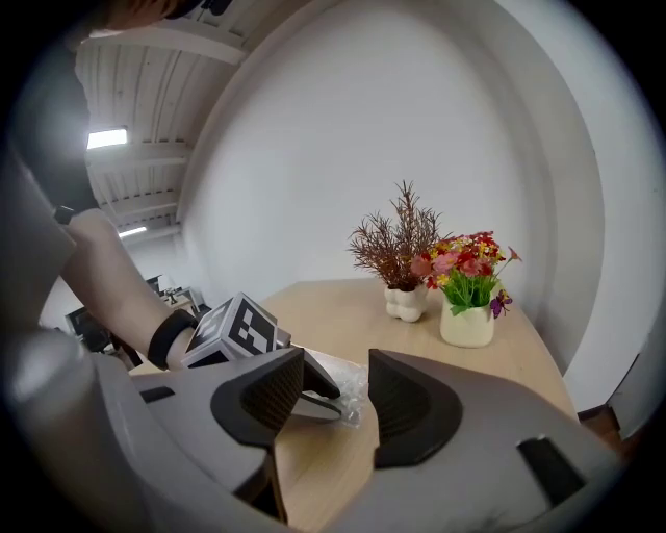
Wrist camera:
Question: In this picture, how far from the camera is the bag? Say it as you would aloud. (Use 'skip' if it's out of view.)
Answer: twenty-three centimetres

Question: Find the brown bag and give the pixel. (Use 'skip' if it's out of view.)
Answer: skip

